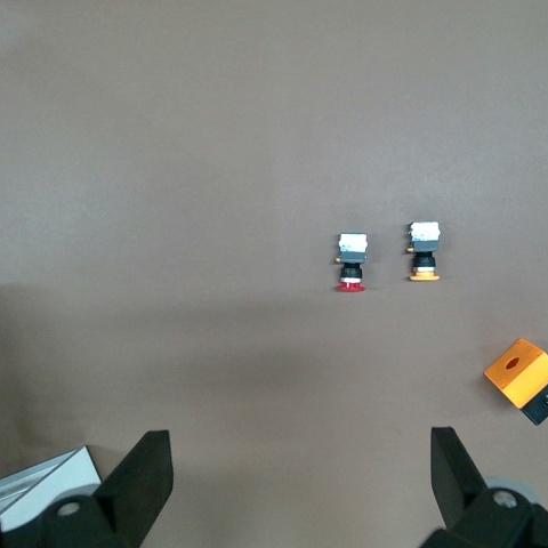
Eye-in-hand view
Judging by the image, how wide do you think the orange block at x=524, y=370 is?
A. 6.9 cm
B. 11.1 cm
A
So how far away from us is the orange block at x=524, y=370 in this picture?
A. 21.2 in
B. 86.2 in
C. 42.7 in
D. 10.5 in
A
